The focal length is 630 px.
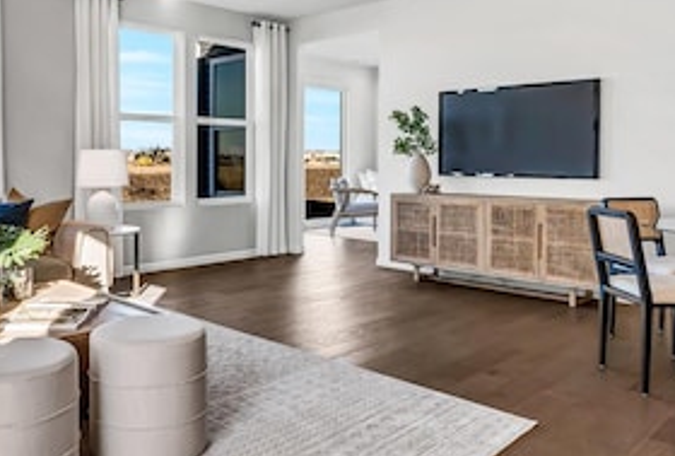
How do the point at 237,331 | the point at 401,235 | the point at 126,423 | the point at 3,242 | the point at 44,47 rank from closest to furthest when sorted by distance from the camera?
the point at 126,423, the point at 3,242, the point at 237,331, the point at 44,47, the point at 401,235

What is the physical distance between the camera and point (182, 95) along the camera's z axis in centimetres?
606

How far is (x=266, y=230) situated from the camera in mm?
6876

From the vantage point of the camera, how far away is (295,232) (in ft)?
23.5

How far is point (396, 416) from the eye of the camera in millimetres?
2757

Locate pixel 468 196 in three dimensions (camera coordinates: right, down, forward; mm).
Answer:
(1029, -286, 5416)

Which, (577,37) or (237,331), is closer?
(237,331)

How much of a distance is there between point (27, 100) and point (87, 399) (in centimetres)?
329

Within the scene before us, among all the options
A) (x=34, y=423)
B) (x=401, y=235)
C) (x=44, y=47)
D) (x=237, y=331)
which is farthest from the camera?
(x=401, y=235)

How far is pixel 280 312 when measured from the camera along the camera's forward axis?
443cm

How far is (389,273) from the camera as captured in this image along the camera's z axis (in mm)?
6096

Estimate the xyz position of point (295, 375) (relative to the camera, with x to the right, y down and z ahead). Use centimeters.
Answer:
(-24, 71, 318)

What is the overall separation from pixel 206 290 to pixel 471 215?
2.25 meters

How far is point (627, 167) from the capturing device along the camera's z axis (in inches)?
197

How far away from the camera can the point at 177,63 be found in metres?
6.00

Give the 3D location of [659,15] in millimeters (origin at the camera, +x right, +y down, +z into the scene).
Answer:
(2218, -1525, 4714)

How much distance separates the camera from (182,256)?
20.3 feet

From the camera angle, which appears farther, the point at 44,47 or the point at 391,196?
the point at 391,196

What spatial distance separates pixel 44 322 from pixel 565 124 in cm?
422

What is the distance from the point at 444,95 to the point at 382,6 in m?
1.18

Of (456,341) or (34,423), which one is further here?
(456,341)

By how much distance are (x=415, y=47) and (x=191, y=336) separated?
14.8 ft

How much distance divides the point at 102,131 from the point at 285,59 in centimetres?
244
